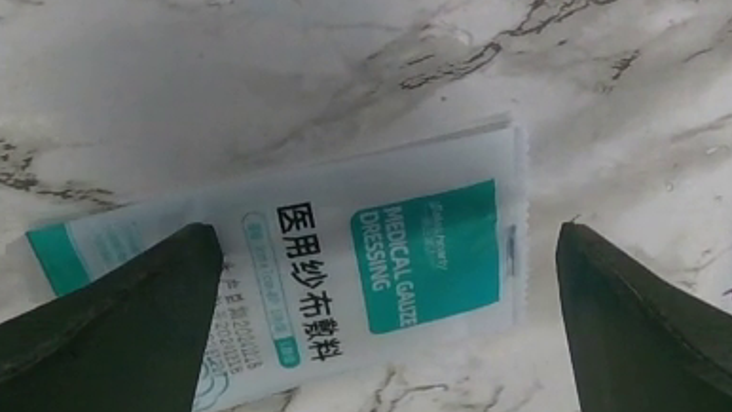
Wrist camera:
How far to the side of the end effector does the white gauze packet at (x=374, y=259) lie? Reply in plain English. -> It comes to 0.004 metres left.
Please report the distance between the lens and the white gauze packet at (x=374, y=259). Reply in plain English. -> That's 0.166 metres.
